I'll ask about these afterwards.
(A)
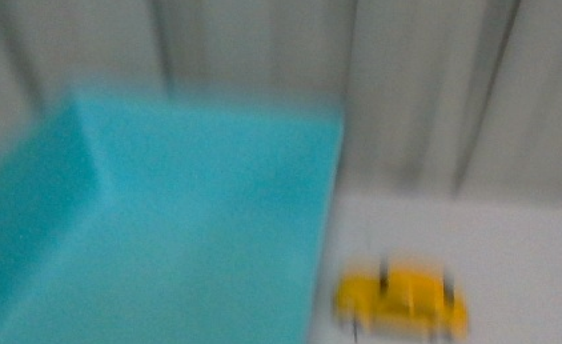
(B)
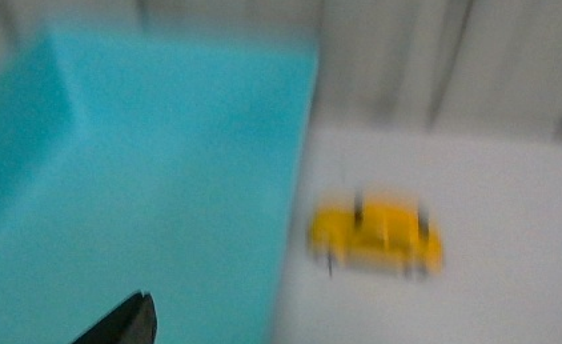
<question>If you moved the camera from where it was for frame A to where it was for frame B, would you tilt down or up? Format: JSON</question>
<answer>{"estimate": "down"}</answer>
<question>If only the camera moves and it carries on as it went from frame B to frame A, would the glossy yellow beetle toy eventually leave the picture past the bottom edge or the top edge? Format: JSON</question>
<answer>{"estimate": "the bottom edge"}</answer>
